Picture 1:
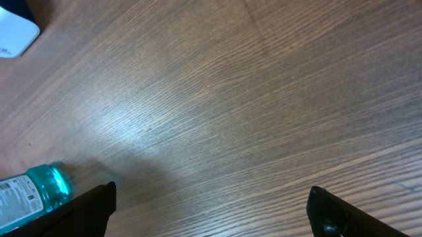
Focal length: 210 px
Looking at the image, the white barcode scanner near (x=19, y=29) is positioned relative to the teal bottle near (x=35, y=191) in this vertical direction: up.
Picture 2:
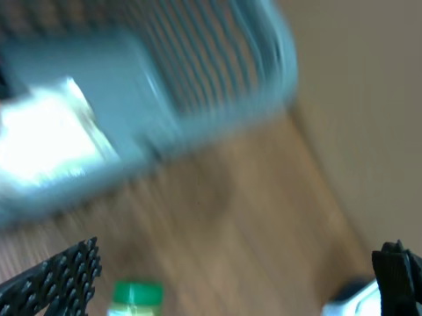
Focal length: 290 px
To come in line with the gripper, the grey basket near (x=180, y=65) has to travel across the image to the right.
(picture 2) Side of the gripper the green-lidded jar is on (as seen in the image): left
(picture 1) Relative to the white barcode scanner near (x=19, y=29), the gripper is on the right.
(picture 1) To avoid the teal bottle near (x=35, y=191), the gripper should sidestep right.
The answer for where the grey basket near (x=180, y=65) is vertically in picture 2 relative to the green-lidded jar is up.
